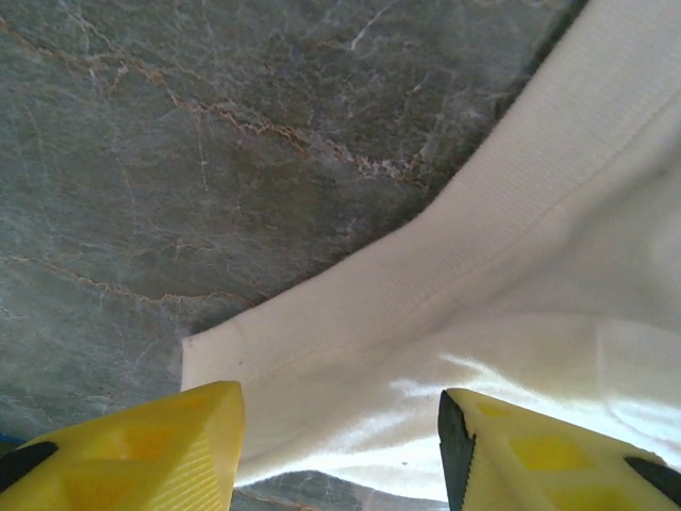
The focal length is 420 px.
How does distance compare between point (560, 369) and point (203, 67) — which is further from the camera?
point (560, 369)

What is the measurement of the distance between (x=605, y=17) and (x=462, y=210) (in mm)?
42

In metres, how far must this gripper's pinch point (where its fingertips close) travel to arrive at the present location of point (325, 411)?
0.049

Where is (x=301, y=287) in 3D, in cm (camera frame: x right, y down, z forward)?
(-0.9, 0.8, 11.2)

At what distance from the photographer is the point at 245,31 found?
0.076 meters

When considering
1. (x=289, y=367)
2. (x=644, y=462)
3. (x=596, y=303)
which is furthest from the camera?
(x=289, y=367)

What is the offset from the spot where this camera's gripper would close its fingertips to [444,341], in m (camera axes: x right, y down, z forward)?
(0.029, -0.011, 0.023)

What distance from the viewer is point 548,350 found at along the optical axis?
0.370 ft

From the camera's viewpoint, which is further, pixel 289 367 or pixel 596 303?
pixel 289 367

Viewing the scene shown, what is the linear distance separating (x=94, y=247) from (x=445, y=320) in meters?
0.095

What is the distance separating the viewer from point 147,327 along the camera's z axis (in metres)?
0.127

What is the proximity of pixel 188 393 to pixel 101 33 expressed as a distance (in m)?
0.072

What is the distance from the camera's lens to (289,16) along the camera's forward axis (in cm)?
7.4

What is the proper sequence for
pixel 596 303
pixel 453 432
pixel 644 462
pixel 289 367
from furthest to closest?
pixel 289 367 → pixel 596 303 → pixel 453 432 → pixel 644 462

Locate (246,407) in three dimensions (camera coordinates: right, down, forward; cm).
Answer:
(-3.0, 5.1, 14.2)

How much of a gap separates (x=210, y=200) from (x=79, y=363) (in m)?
0.087

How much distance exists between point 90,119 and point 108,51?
16 millimetres

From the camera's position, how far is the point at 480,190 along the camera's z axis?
9.1 centimetres

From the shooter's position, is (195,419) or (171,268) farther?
(171,268)

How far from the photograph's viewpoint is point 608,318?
106 mm

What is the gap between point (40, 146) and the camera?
0.304 ft

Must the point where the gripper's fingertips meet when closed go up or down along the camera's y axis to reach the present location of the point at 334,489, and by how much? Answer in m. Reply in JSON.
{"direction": "down", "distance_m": 0.065}

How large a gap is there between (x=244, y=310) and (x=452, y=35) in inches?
3.33

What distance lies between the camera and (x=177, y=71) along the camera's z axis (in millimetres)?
81

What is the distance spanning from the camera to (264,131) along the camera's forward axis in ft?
0.285

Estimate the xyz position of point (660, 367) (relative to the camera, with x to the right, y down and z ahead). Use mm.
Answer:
(88, 30, 112)

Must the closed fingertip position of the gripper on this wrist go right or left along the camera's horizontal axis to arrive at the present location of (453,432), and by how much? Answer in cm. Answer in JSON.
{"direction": "right", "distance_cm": 2.2}
